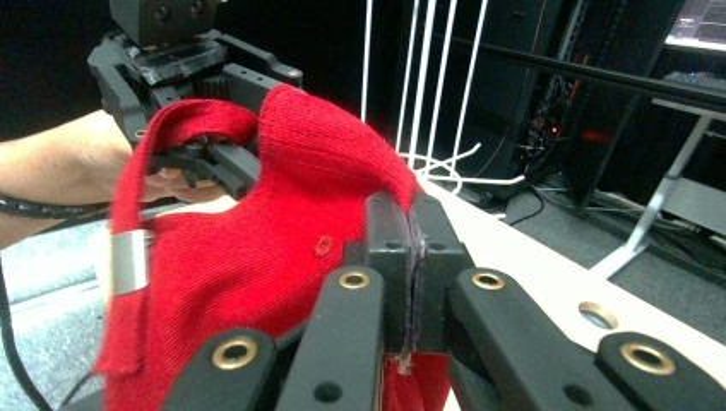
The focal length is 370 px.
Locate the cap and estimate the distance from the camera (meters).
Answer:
[283, 240], 0.116 meters

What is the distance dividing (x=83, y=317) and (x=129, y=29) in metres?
1.396

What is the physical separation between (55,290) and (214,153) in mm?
1573

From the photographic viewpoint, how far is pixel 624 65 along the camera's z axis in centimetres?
152.6

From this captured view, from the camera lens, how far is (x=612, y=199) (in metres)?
2.017

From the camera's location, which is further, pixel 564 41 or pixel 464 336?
pixel 564 41

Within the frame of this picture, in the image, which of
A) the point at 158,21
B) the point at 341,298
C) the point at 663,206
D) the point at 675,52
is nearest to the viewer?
the point at 341,298

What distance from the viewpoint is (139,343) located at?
0.099 metres

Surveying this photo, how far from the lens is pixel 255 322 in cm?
10.3

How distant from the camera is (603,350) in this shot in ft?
0.179

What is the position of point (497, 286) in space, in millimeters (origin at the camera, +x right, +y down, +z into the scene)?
(25, 15, 70)

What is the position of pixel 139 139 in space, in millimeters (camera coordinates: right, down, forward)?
(-94, -28, 157)

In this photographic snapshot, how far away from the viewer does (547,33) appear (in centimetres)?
141.4

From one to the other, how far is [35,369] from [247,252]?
1.390 metres

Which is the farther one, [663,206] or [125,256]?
[663,206]

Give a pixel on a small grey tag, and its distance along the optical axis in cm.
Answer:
[129,261], 11.8 cm

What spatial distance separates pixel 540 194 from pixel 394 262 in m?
2.223

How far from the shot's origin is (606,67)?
67.31 inches

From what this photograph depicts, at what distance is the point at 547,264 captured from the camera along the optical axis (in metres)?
0.589
